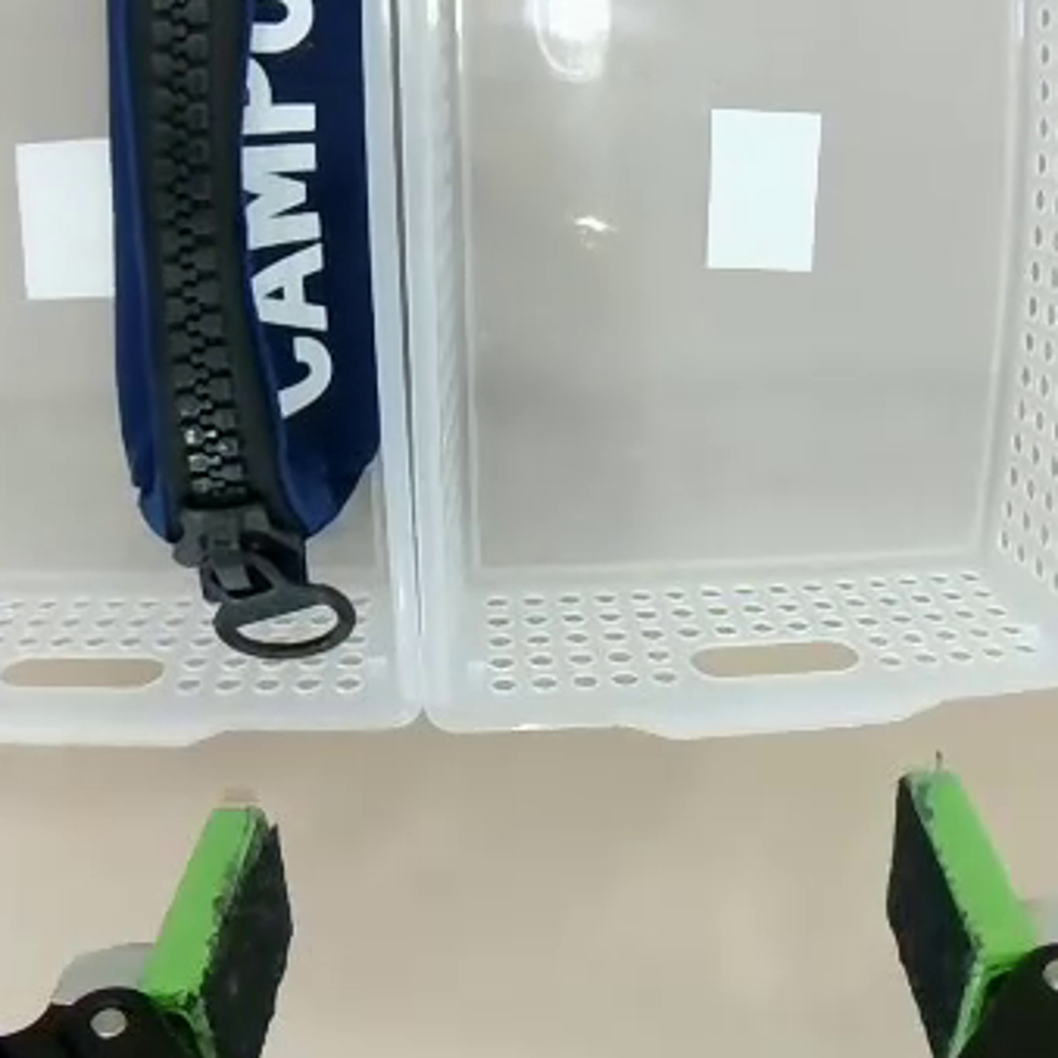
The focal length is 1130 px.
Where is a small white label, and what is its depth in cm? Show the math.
Location: (766, 148)
Opposite edges: (759, 270), (767, 114)
Size in pixels = √((767 - 759)² + (270 - 114)²) = 156 px
Actual size ≈ 4.9 cm
Depth = focal length × actual size / size in pixels = 1130 × 4.9 / 156 = 35.5 cm
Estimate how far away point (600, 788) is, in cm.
41.3
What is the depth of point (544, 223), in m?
0.342
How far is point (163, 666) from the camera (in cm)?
33.1
